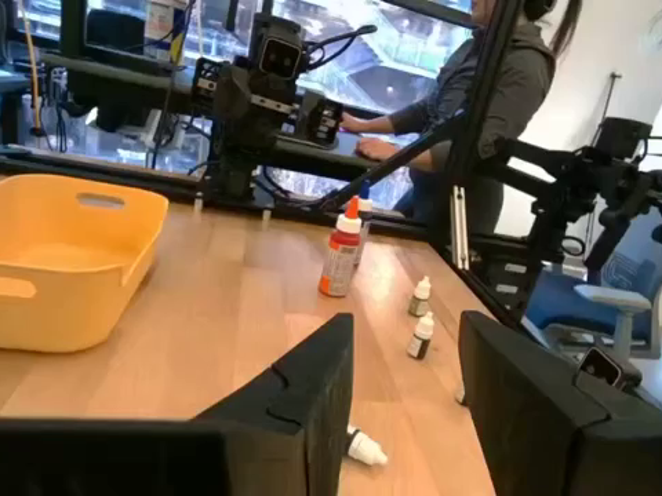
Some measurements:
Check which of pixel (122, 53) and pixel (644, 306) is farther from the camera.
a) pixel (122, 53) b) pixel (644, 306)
b
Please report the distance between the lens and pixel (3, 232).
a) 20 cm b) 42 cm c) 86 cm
b
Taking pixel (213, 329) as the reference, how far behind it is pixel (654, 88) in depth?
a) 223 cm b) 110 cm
a
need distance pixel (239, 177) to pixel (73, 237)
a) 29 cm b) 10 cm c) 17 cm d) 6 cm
a
